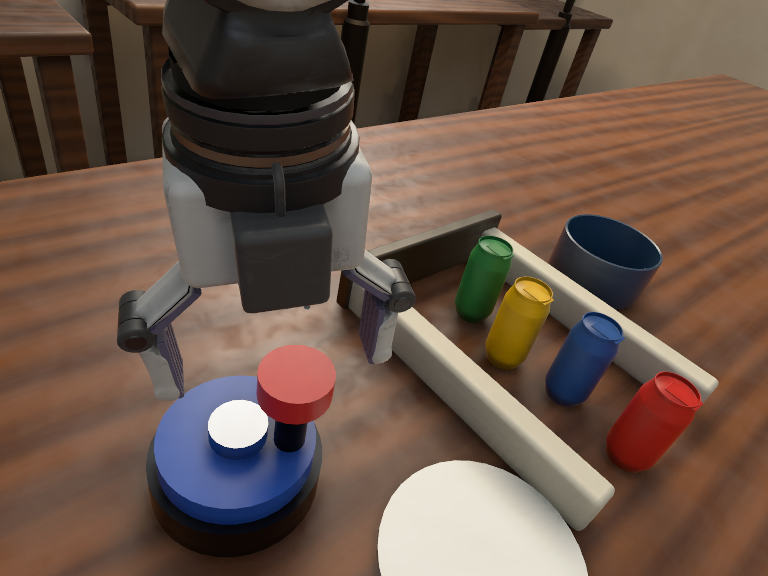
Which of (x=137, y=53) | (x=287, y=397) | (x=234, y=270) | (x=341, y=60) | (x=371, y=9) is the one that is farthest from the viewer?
(x=137, y=53)

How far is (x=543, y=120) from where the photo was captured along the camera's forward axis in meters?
1.07

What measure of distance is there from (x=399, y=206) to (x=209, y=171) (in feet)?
1.74

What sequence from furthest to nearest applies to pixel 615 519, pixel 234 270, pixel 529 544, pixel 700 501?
pixel 700 501 > pixel 615 519 > pixel 529 544 > pixel 234 270

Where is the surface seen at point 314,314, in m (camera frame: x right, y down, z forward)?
(-0.066, 0.025, 0.502)

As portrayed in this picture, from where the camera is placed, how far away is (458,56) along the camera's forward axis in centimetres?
289.0

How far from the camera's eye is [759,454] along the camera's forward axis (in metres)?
0.47

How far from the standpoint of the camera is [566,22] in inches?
91.85

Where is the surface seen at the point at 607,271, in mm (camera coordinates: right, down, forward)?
(235, -17, 560)

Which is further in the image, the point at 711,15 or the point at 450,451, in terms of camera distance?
the point at 711,15

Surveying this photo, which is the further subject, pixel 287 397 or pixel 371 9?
pixel 371 9

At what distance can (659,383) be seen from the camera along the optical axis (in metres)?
0.39

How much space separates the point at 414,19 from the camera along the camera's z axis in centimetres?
170.0

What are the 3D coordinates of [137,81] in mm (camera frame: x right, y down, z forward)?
(-883, -740, 1905)

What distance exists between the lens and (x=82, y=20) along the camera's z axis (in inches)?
66.62

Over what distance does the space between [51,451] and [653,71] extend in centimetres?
350.4

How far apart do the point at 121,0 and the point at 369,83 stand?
151.7 cm

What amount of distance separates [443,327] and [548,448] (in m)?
0.17

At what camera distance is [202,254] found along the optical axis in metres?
0.19

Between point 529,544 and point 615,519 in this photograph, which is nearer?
point 529,544

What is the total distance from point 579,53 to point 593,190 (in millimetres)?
2163

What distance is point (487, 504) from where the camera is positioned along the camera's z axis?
37.4 centimetres

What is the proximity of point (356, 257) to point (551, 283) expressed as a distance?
0.38 metres
